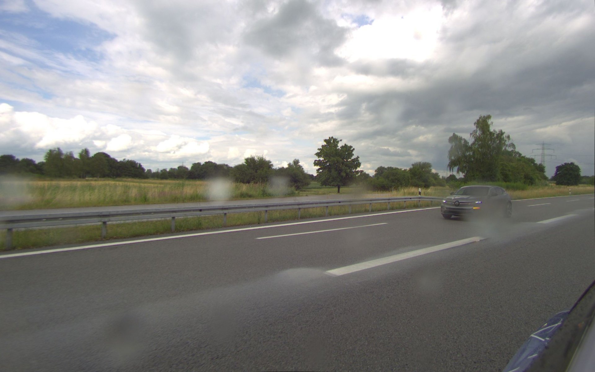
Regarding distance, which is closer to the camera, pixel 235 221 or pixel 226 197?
pixel 235 221

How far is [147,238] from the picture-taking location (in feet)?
27.6

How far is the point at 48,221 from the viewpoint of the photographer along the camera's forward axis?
7.86 meters

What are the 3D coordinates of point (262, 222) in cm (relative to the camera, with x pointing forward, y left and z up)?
(1194, 121, -150)

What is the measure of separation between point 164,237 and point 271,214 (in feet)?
18.2

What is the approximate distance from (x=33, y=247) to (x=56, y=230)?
83.8 inches

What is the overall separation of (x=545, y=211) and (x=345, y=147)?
36.4m

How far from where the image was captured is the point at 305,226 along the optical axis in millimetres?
10872

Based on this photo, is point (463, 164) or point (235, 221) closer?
point (235, 221)

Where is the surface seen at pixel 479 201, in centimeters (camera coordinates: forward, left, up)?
(1281, -774, -78)

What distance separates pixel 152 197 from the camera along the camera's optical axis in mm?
19318

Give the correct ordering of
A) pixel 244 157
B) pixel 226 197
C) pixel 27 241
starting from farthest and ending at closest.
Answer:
1. pixel 244 157
2. pixel 226 197
3. pixel 27 241

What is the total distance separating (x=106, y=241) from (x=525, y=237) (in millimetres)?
11496

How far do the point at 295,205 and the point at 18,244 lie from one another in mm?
9436

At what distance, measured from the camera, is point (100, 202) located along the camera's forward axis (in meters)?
17.4

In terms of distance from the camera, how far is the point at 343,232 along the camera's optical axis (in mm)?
9544

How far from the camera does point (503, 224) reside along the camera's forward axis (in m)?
11.2

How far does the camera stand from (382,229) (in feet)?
33.3

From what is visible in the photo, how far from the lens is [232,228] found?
10373 millimetres

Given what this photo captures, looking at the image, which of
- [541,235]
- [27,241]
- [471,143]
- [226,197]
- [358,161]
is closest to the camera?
[27,241]

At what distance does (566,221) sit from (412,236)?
27.2 feet

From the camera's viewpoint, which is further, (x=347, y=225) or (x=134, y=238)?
(x=347, y=225)

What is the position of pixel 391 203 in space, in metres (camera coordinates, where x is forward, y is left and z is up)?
(23.72, -7.54, -1.59)
